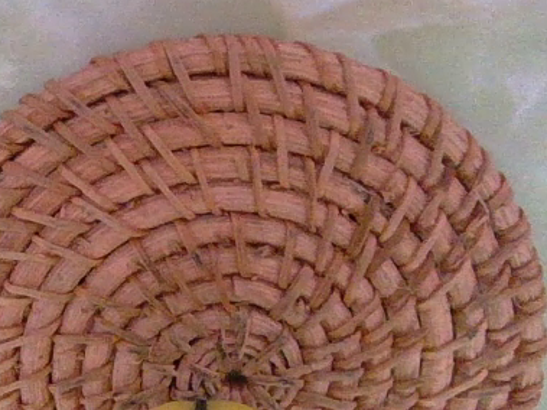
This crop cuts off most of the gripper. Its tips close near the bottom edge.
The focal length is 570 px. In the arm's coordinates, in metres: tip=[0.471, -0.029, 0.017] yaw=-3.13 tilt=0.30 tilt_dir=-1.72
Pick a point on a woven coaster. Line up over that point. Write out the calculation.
Woven coaster: pixel (224, 249)
Going straight down, the gripper lands at: (201, 396)
Gap right in the image ≈ 0.003 m
Gap up in the image ≈ 0.026 m
Image right, in the arm's axes = (cos(yaw), sin(yaw)) = (cos(-3.13), sin(-3.13)) = (-1.000, -0.012)
Image up, in the arm's axes = (-sin(yaw), cos(yaw)) = (0.012, -1.000)
Move = gap right * image right + gap up * image up = 0.003 * (-1.000, -0.012) + 0.026 * (0.012, -1.000) = (-0.003, -0.026) m
Target = tip + move = (0.471, -0.029) + (-0.003, -0.026) = (0.468, -0.055) m
Distance to move = sqrt((-0.003)^2 + (-0.026)^2) = 0.026 m
Lined up before moving (within 0.02 m)? 0.026 >= 0.02, so no
